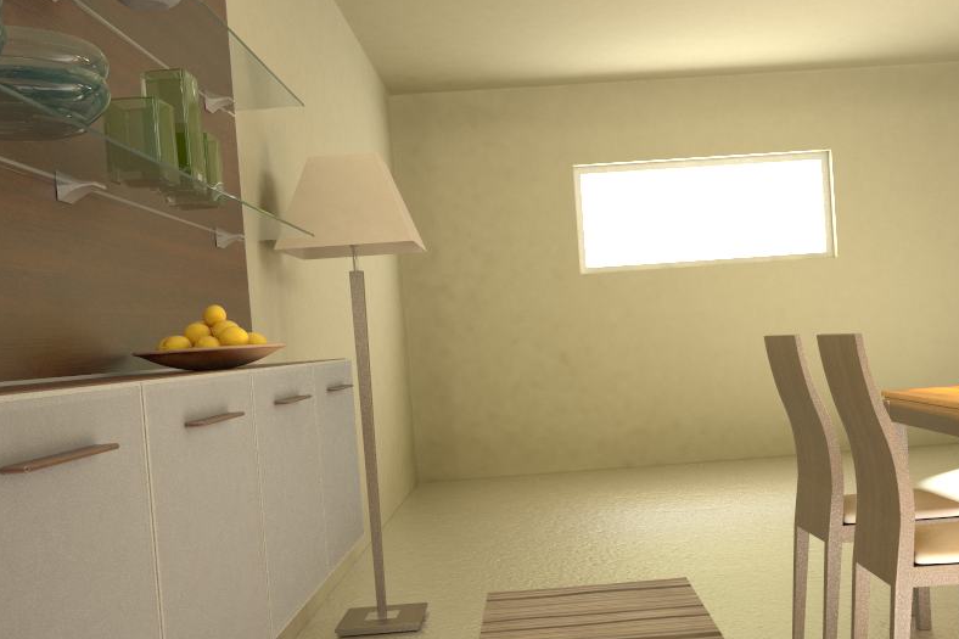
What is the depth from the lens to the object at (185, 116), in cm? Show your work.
Edge pixels: (182, 68), (190, 175)
Real span across the line of sight: about 23.8 cm
Span in pixels = sqrt((190 - 182)^2 + (175 - 68)^2) = 107 px
Focal length: about 1080 px
Distance = focal length * real span / span in pixels = 1080 * 23.8 / 107 = 240.2 cm
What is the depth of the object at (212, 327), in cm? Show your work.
Edge pixels: (158, 344), (264, 337)
Real span across the line of sight: about 24.3 cm
Span in pixels = sqrt((264 - 158)^2 + (344 - 337)^2) = 106 px
Distance = focal length * real span / span in pixels = 1080 * 24.3 / 106 = 247.6 cm
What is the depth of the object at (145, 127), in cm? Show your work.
Edge pixels: (104, 115), (177, 151)
Real span across the line of sight: about 16.6 cm
Span in pixels = sqrt((177 - 104)^2 + (151 - 115)^2) = 81 px
Distance = focal length * real span / span in pixels = 1080 * 16.6 / 81 = 221.3 cm
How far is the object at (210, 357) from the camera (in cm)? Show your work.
Edge pixels: (134, 356), (285, 345)
Real span across the line of sight: about 34.9 cm
Span in pixels = sqrt((285 - 134)^2 + (356 - 345)^2) = 151 px
Distance = focal length * real span / span in pixels = 1080 * 34.9 / 151 = 249.6 cm
